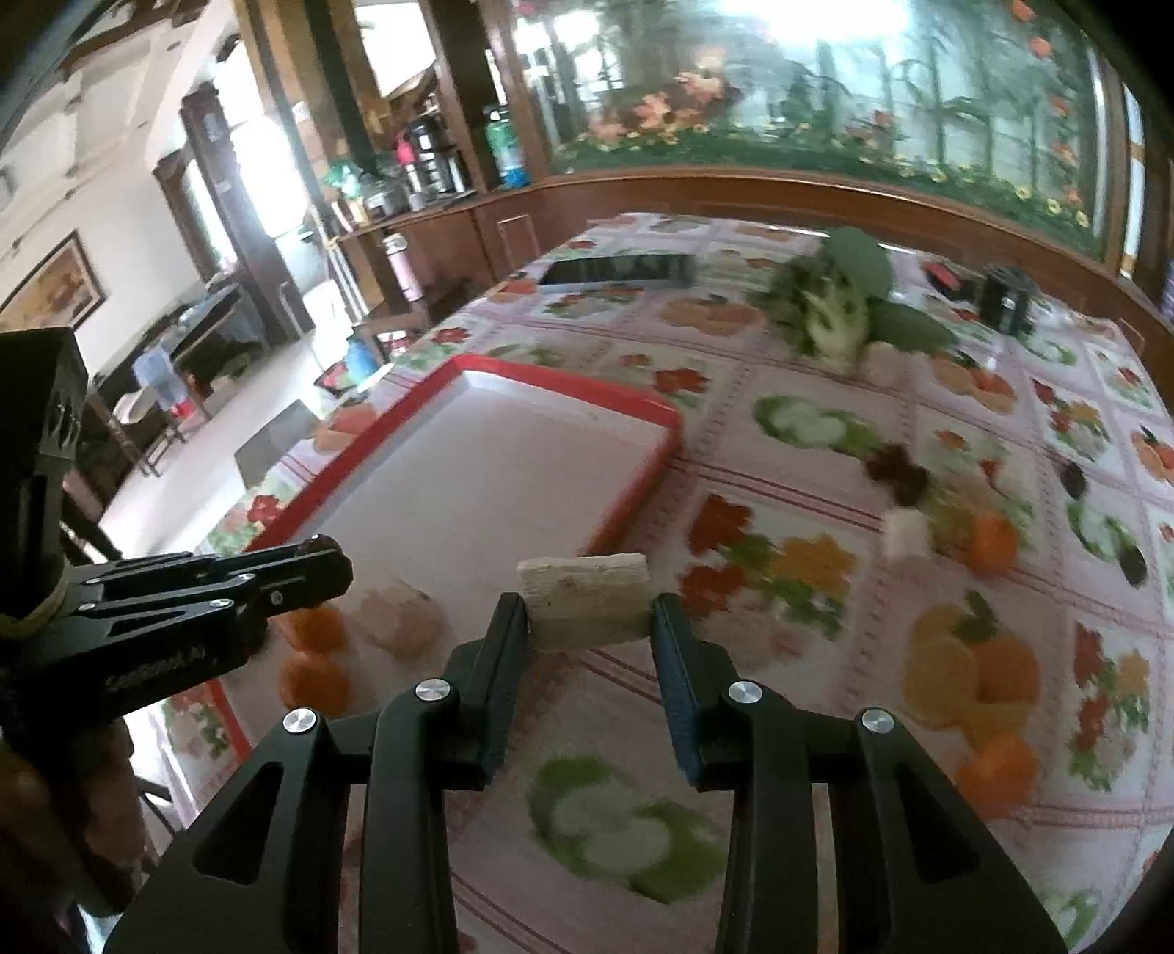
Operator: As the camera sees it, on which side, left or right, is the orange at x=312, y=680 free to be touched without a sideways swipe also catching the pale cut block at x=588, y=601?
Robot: Left
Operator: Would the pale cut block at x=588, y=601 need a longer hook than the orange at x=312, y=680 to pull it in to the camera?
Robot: No
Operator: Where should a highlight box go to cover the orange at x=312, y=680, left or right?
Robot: Left
